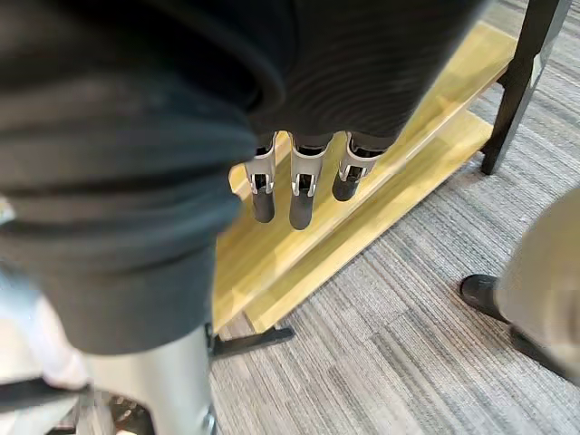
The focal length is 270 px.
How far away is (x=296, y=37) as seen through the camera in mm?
49

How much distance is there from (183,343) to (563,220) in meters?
0.250

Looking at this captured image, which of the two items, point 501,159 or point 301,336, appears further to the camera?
point 301,336

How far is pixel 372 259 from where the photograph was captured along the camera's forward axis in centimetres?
57.8

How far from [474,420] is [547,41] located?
547mm

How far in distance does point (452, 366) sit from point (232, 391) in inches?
19.61

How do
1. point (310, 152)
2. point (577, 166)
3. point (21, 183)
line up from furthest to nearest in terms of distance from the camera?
point (577, 166), point (310, 152), point (21, 183)

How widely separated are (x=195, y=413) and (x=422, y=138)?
1.103 feet

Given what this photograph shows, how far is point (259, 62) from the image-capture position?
48 millimetres

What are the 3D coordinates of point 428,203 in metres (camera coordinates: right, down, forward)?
(0.291, -0.050, 0.549)

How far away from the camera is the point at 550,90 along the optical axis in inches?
19.47

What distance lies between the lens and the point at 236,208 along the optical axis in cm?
6.2

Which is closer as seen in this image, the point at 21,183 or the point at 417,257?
the point at 21,183

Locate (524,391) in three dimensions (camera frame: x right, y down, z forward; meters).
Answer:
(0.391, 0.266, 0.436)

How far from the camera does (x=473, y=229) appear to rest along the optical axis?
1.669 ft

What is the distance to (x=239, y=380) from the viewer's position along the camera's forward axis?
2.230ft

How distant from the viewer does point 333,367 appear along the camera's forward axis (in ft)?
1.896

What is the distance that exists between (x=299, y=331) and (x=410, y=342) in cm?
23.0

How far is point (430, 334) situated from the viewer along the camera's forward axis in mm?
508

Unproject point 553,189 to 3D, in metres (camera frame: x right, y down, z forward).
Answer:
(0.465, -0.067, 0.465)

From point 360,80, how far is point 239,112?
26mm

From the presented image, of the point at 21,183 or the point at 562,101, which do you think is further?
the point at 562,101

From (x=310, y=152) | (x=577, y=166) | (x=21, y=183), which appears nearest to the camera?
(x=21, y=183)
